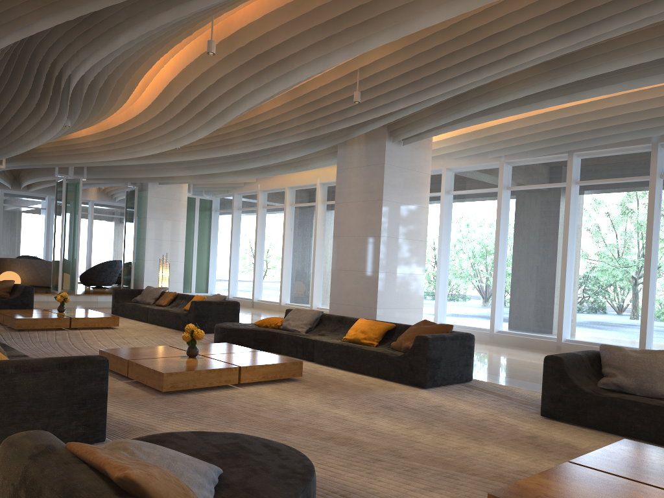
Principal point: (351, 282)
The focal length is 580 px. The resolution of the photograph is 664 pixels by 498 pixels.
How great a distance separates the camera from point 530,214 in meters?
10.8

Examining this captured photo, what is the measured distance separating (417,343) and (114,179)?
13.8 m

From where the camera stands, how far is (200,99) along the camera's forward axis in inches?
361

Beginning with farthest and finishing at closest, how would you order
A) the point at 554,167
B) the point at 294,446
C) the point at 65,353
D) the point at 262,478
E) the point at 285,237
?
the point at 285,237, the point at 554,167, the point at 65,353, the point at 294,446, the point at 262,478

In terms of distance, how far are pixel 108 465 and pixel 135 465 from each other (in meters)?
0.10

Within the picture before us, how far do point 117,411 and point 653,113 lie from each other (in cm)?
796

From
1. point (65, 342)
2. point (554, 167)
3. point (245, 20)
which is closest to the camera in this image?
point (245, 20)

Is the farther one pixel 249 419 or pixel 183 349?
pixel 183 349

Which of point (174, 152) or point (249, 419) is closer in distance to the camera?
point (249, 419)

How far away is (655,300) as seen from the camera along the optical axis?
915cm

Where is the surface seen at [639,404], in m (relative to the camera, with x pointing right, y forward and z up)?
(2.28, 4.55, -0.97)

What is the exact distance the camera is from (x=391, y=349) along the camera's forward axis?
705cm

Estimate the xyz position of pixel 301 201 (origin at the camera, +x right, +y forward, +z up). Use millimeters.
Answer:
(-1381, 15865, 2213)

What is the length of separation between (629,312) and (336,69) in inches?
239

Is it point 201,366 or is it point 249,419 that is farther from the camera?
point 201,366

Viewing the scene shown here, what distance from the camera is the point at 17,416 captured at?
3.41 metres

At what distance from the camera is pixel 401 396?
18.9 feet

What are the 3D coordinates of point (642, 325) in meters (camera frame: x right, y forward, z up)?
(4.59, 9.08, -0.69)

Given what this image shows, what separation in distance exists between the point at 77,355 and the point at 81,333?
2.23 metres

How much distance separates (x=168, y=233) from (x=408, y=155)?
9.68 metres

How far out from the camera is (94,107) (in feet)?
34.0

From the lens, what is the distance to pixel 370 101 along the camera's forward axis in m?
8.27

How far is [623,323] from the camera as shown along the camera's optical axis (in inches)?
374
